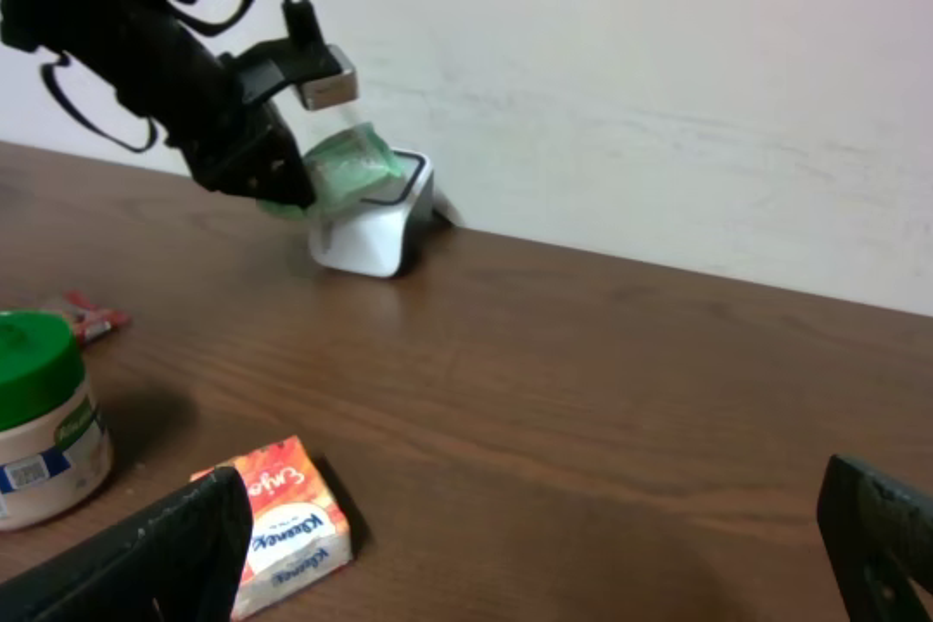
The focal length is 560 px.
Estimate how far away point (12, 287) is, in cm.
43.0
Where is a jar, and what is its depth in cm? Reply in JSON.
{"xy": [45, 455], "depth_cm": 24.5}
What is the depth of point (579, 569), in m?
0.274
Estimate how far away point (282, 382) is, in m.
0.370
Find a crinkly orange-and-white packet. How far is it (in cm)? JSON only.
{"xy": [299, 546], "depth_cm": 23.6}
